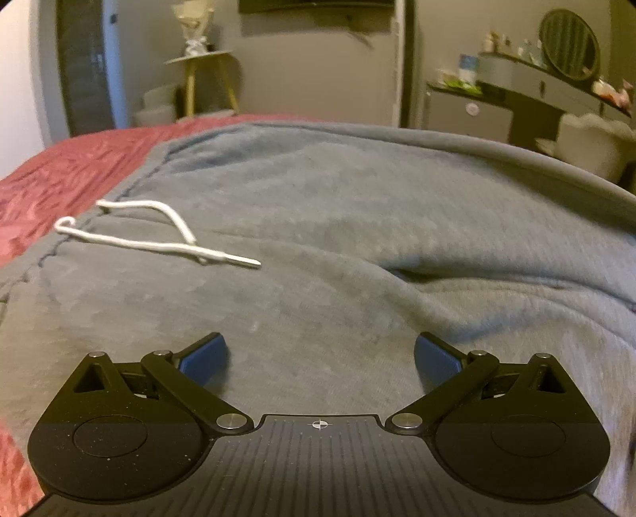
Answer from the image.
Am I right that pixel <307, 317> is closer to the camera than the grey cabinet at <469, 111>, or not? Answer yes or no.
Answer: Yes.
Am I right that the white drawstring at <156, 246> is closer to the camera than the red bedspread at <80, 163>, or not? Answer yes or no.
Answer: Yes.
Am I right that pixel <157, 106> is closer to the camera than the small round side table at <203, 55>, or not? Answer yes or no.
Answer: No.
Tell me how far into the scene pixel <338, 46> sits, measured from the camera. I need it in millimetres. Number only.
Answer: 1373
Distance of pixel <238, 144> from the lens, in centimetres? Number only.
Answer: 30.9
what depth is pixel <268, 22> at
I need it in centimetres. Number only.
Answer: 133.2
